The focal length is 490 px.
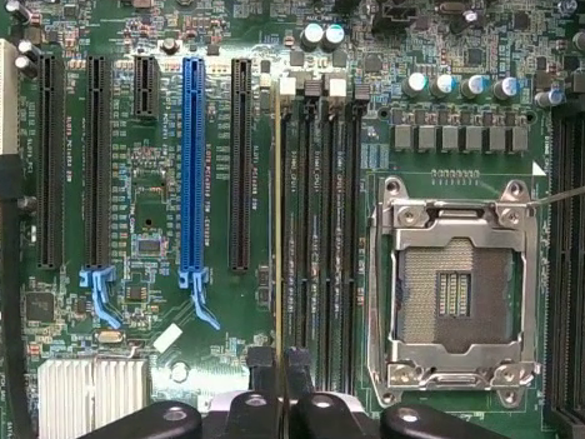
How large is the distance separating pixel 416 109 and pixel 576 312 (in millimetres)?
116

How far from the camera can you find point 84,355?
0.213 m

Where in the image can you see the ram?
(278, 220)

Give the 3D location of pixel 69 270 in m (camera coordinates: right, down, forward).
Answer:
(-0.098, 0.023, 0.210)

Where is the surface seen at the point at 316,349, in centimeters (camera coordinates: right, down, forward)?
(1.0, 5.7, 22.1)

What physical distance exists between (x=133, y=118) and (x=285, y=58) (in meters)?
0.072

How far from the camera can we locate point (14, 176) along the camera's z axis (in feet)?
0.617

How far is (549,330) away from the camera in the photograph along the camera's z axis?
0.237 m

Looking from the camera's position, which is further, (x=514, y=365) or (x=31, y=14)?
(x=514, y=365)

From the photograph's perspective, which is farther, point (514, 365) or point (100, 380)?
point (514, 365)

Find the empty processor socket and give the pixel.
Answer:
(456, 290)

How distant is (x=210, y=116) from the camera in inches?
8.43

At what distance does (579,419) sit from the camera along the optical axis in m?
0.229

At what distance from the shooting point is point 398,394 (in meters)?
0.228

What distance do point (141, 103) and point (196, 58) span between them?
1.18 inches

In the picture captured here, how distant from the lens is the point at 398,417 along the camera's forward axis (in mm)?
103

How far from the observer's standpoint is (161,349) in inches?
8.50
